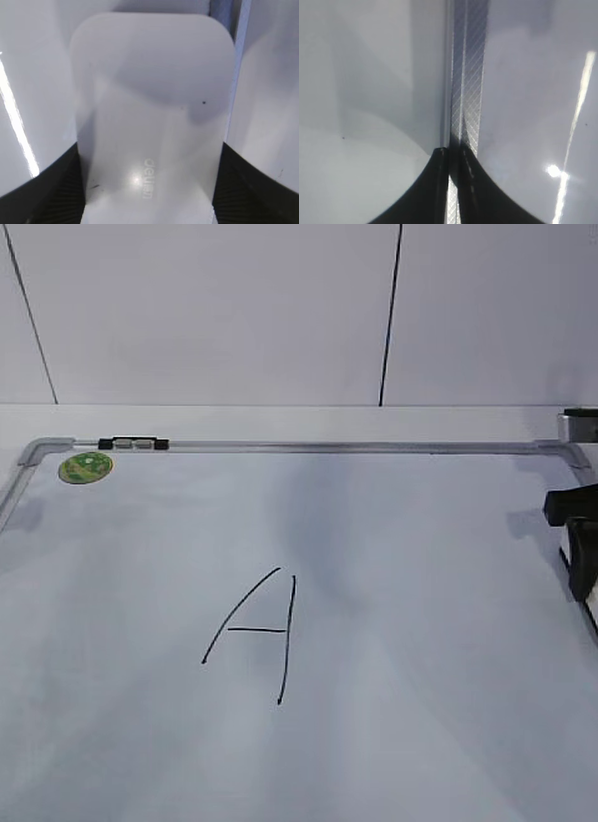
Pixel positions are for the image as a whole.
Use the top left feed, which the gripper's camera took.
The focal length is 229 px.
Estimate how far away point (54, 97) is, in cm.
13.8
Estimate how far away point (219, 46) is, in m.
0.083
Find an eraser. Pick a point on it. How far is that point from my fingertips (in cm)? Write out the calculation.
Where the fingertips would meet: at (148, 151), depth ≈ 12.1 cm
Eraser: at (152, 107), depth ≈ 8.7 cm
Ahead = object depth − fingertip depth = 8.7 − 12.1 = -3.4 cm
Right of the fingertips ≈ 0.2 cm
Down from the fingertips ≈ -2.4 cm
Distance = √(ahead² + right² + down²) = √((-3.4)² + 0.2² + (-2.4)²) = 4.2 cm
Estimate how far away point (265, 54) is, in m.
0.132
